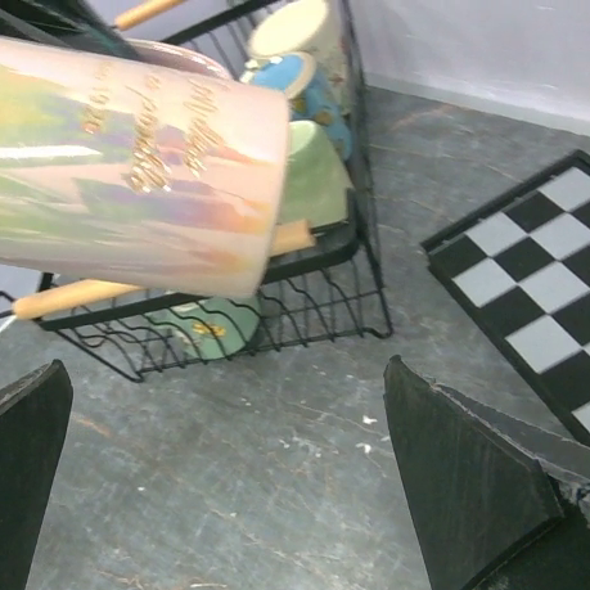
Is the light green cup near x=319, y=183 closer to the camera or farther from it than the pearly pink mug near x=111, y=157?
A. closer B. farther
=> B
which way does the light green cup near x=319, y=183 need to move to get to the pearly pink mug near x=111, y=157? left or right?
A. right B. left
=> B
